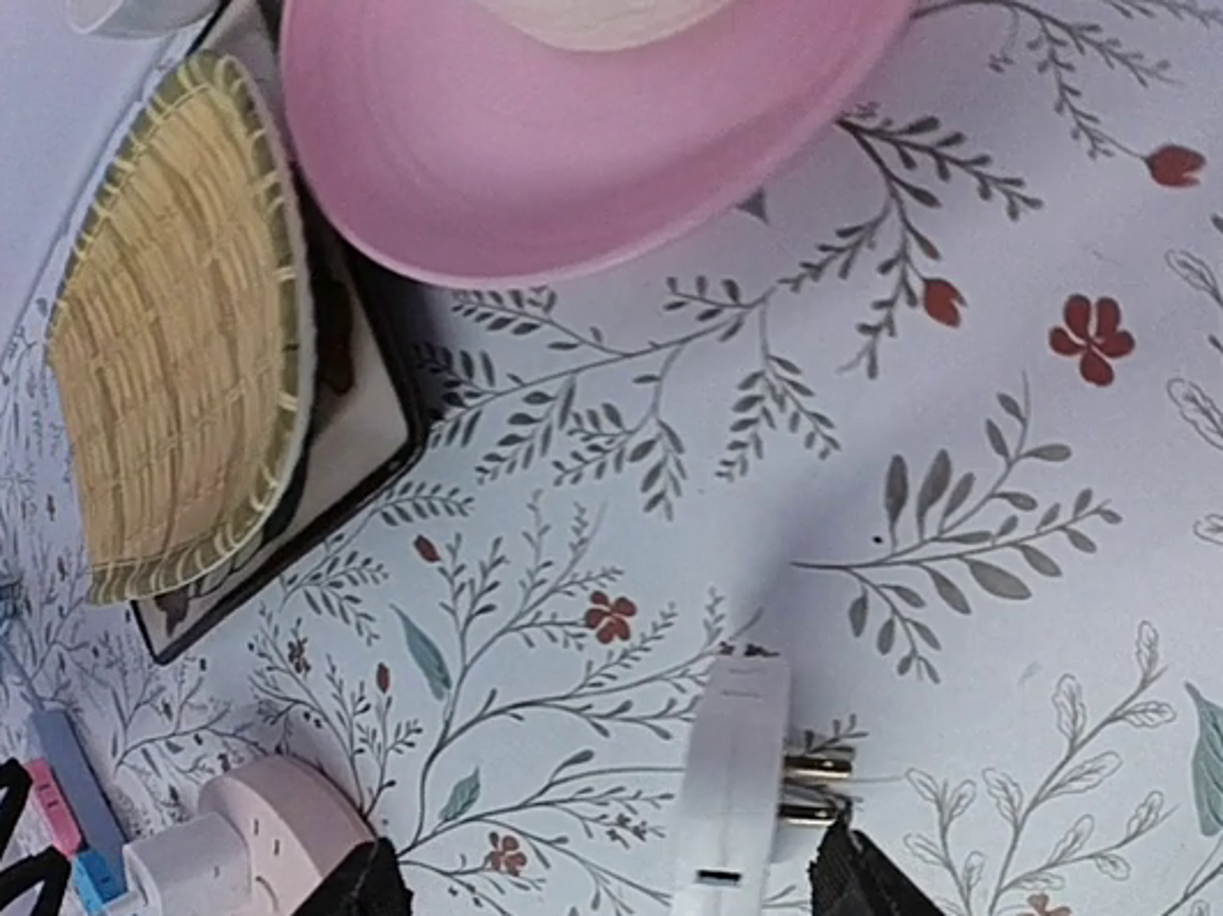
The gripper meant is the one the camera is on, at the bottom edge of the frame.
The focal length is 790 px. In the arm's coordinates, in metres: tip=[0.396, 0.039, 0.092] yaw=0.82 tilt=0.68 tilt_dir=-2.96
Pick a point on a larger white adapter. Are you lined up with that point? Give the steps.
Larger white adapter: pixel (737, 746)
Spot straight below the gripper: (718, 782)
Offset right in the image ≈ 0.001 m
Offset up in the image ≈ 0.005 m
Image right, in the arm's axes = (cos(yaw), sin(yaw)) = (cos(0.82), sin(0.82)) = (0.682, 0.731)
Image up, in the arm's axes = (-sin(yaw), cos(yaw)) = (-0.731, 0.682)
Move = offset right × image right + offset up × image up = 0.001 × (0.682, 0.731) + 0.005 × (-0.731, 0.682) = (-0.003, 0.004) m
Target = tip + move = (0.396, 0.039) + (-0.003, 0.004) = (0.393, 0.043) m
Length of the move = √((-0.003)² + 0.004²) = 0.005 m
Lined up (within 0.02 m)? 0.005 < 0.02, so yes
